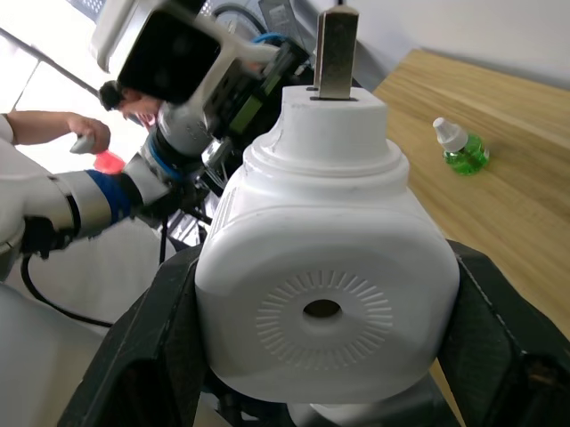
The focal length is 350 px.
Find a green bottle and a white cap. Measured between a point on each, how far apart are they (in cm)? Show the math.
Green bottle: at (466, 153), depth: about 39.0 cm
White cap: at (451, 137), depth: about 38.2 cm
Offset across the image: about 2.6 cm
Depth offset = 39.0 - 38.2 = 0.8 cm
Straight-line distance = sqrt(offset across the image^2 + depth offset^2) = sqrt(2.6^2 + 0.8^2) = 2.7 cm
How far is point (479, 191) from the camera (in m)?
0.384
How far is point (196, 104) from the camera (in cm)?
17.7
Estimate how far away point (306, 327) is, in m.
0.078
